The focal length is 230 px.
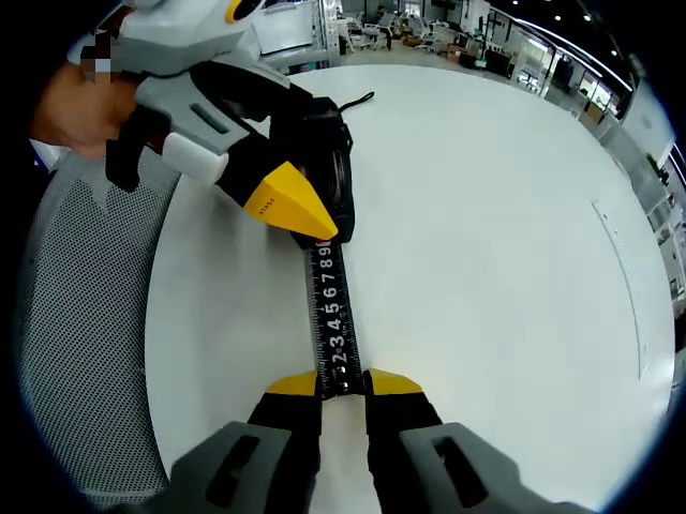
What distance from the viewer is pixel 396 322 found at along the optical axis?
0.451 ft

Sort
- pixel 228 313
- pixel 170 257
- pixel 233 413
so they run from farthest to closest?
1. pixel 170 257
2. pixel 228 313
3. pixel 233 413

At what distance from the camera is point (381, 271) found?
0.501 feet

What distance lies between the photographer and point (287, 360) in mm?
131

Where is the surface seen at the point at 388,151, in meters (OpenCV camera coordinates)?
(0.042, -0.114, 0.205)

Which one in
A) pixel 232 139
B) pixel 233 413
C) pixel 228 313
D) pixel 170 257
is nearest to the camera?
pixel 232 139

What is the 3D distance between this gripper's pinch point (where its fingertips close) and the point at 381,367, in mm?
17

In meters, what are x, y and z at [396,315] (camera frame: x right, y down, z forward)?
(0.031, 0.032, 0.139)

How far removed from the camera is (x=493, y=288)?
0.464 feet

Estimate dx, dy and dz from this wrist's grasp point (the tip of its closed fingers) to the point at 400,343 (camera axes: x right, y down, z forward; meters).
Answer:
(0.029, -0.013, 0.006)

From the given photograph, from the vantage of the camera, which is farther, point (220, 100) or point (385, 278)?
point (385, 278)

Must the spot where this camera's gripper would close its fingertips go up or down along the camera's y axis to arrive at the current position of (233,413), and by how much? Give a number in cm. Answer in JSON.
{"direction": "down", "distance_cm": 3.9}

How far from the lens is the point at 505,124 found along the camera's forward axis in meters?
0.242

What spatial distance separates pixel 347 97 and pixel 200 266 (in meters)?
0.294

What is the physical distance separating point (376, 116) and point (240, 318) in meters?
0.267

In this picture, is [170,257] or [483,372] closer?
[483,372]

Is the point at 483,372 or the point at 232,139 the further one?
the point at 483,372

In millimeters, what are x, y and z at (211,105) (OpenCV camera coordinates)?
(-67, -79, 76)

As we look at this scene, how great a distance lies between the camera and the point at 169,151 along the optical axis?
2.65 inches

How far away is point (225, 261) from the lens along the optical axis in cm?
16.3

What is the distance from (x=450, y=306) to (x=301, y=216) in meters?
0.110

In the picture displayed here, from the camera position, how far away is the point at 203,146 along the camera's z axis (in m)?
0.073

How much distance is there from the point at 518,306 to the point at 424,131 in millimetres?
212

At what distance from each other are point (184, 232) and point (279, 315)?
0.447 feet

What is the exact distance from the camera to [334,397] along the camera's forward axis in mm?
119

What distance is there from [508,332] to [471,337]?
0.034 meters

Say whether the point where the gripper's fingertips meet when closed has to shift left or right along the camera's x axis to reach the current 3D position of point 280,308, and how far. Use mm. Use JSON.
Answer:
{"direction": "left", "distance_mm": 48}
